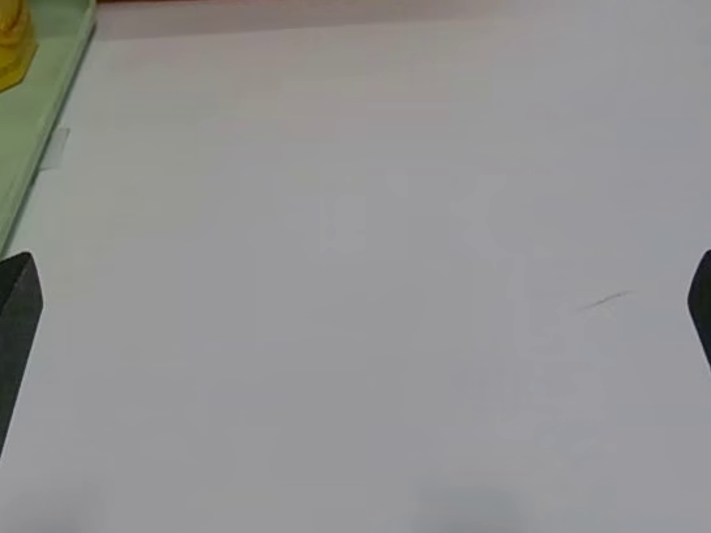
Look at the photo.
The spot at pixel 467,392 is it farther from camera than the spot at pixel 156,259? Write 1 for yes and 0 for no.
0
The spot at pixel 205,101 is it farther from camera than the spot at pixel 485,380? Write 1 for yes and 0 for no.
1
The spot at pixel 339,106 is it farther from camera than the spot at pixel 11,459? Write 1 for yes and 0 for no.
1
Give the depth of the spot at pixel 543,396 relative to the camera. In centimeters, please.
24.0
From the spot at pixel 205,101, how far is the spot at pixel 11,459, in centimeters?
20.5
